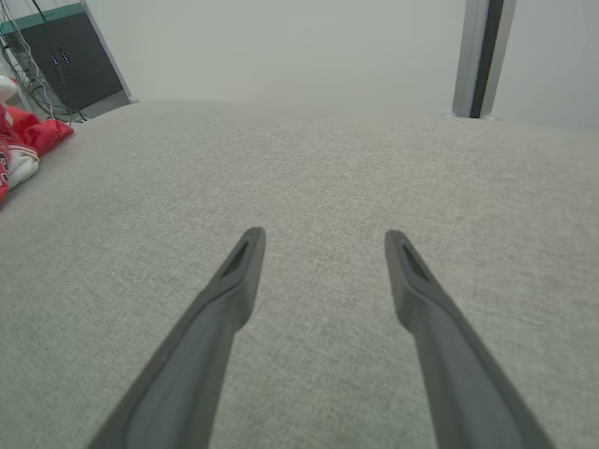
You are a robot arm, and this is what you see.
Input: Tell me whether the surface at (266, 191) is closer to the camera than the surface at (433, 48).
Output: Yes
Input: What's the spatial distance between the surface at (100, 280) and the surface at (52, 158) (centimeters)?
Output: 28.4cm
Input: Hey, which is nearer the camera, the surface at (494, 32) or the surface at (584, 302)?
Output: The surface at (584, 302)
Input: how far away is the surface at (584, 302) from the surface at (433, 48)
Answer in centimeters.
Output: 53.0cm
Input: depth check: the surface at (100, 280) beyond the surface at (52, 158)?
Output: No
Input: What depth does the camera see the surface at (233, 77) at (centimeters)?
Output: 77.0cm
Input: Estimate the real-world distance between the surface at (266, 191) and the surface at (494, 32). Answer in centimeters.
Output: 50.0cm
